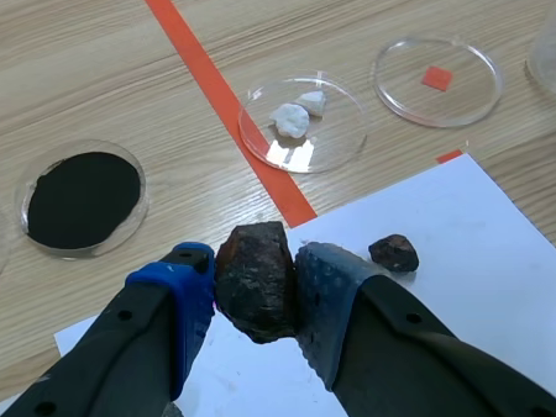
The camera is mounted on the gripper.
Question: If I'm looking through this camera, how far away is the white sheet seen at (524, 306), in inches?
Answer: 11.1 in or so.

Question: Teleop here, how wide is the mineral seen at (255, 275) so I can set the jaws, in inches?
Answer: Best guess: 0.9 in.

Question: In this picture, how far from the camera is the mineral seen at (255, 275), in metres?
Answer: It's 0.141 m away.

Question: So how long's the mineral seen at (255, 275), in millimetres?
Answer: around 36 mm

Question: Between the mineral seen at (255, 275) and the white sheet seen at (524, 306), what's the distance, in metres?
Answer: Roughly 0.222 m in a straight line.

